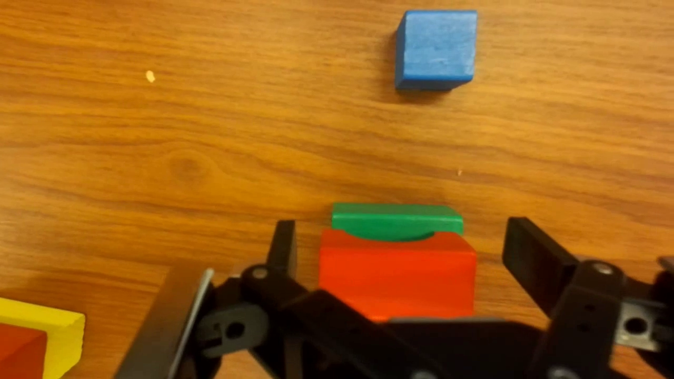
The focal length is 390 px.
Where along the depth axis is the spot at (197,305), counting from the camera? A rough figure will do.
about 98 millimeters
Where along the depth axis is the spot at (451,122), counting from the camera? A rough figure will do.
about 207 millimeters
Where along the depth axis is the spot at (655,242), counting from the camera? A rough figure will do.
about 212 millimeters
Where along the depth axis is the spot at (343,123), counting from the camera? A rough figure will do.
about 209 millimeters
